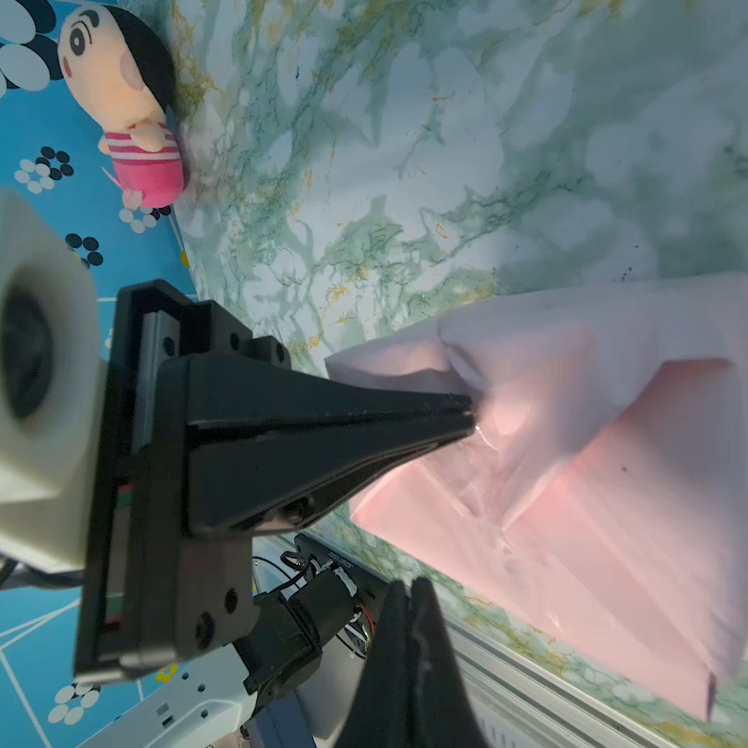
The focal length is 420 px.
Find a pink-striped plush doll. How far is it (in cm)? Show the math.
Pixel: (115, 58)
Opposite edges: (95, 120), (172, 83)
Apparent span = √((172 - 95)² + (120 - 83)²) = 85 px
True span ≈ 8.7 cm
Distance from the camera = focal length × true span / apparent span = 420 × 8.7 / 85 = 43.0 cm
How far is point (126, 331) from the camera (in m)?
0.127
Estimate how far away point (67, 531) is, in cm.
9.7
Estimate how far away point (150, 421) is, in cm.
11.5
